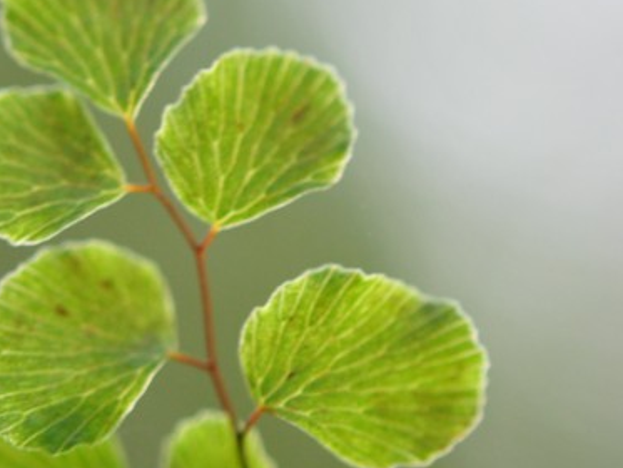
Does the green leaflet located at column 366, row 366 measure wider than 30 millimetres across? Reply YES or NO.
NO
